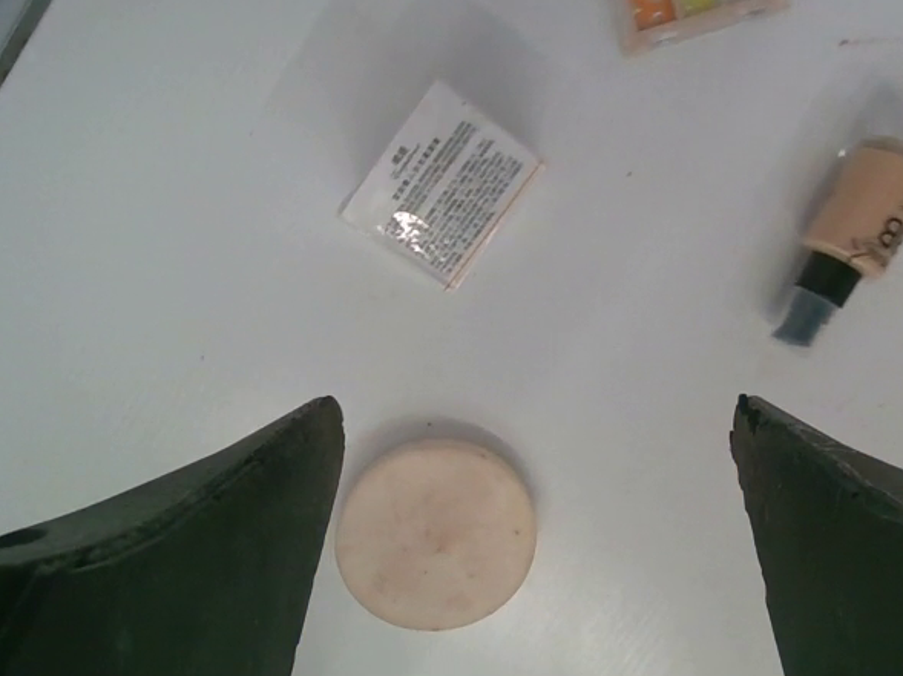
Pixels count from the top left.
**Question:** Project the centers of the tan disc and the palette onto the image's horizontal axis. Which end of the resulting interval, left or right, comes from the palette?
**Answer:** right

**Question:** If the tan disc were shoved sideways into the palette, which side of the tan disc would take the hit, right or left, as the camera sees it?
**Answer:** right

